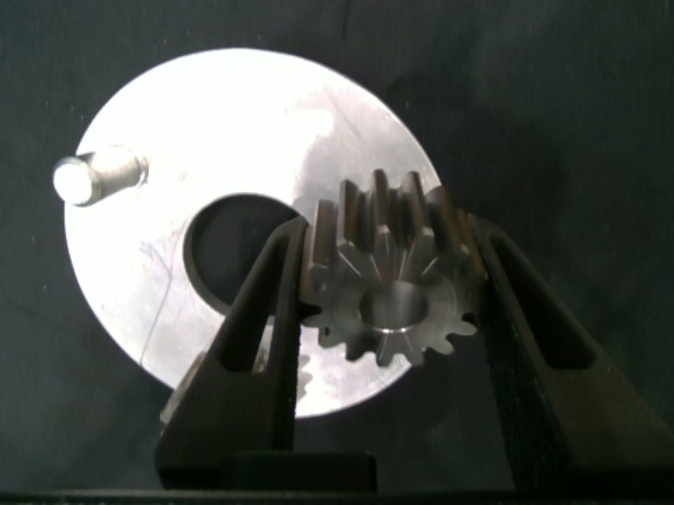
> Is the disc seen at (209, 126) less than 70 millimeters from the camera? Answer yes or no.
no
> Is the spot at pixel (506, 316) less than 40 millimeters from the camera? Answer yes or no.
no
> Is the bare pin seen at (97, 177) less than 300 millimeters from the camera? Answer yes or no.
yes
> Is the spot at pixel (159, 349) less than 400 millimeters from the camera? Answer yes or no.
yes
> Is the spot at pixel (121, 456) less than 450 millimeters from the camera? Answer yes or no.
yes
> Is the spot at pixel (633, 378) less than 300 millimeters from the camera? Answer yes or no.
yes
